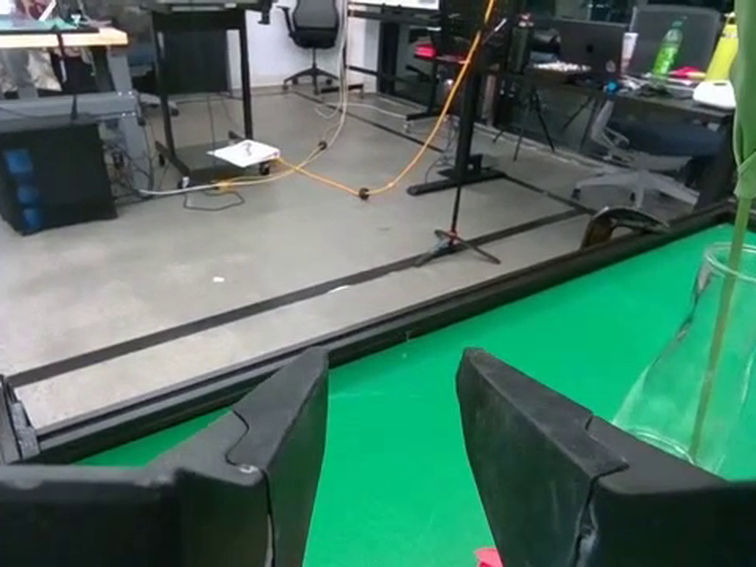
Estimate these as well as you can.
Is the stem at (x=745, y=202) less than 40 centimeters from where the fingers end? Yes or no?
yes

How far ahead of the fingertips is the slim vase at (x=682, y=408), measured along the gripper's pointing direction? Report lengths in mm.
150 millimeters ahead.

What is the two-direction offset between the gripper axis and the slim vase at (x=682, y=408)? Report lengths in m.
It's 0.184 meters to the right and 0.106 meters down.

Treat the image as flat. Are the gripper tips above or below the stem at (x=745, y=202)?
In the image, the gripper tips are below the stem at (x=745, y=202).

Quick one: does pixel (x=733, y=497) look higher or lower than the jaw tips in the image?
In the image, pixel (x=733, y=497) appears lower than the jaw tips.

